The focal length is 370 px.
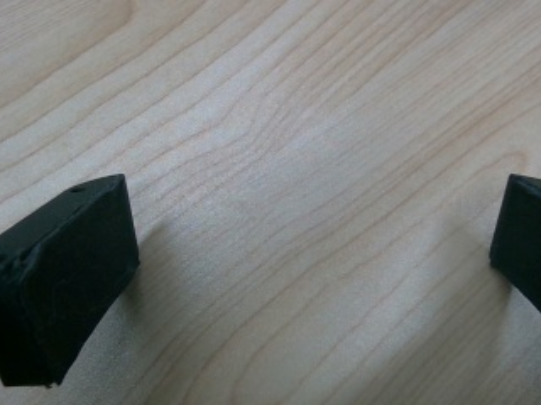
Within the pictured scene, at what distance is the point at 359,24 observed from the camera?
128 mm

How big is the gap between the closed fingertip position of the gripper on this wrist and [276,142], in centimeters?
1.7

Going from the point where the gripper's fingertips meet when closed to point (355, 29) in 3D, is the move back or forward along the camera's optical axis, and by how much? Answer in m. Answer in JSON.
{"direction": "forward", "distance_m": 0.020}

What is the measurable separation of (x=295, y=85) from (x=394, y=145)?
38mm

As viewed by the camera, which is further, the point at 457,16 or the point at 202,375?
the point at 457,16

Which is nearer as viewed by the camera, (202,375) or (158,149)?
(202,375)

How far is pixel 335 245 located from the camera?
0.101m

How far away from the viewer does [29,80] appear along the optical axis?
12.4 centimetres

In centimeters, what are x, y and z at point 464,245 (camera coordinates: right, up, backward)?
(5.4, -1.2, -9.9)

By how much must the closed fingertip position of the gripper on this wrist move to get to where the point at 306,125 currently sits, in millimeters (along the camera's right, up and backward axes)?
(1, 19, -7)

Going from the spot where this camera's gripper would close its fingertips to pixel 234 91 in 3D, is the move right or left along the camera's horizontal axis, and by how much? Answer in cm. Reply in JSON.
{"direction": "left", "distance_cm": 2.2}

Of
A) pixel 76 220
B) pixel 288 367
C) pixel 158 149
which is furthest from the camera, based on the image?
pixel 158 149

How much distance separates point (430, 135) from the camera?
0.112 meters

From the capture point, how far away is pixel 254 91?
4.70 inches

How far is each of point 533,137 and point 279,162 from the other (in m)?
0.080

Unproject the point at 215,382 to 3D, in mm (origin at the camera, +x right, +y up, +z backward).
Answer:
(-13, -44, -90)

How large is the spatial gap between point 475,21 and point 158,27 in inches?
4.45

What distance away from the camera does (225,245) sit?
0.335 ft

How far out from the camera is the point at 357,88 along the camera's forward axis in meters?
0.119

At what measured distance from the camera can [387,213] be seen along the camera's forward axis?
0.339ft

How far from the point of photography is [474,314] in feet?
0.305

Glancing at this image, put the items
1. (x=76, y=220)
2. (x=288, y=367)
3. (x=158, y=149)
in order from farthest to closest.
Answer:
(x=158, y=149)
(x=288, y=367)
(x=76, y=220)

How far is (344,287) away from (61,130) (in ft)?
0.319

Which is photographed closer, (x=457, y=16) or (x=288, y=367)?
(x=288, y=367)

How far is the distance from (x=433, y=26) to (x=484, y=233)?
0.077 meters

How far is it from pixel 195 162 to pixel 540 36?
0.420 feet

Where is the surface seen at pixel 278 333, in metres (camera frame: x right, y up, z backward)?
(0.002, -0.033, -0.094)
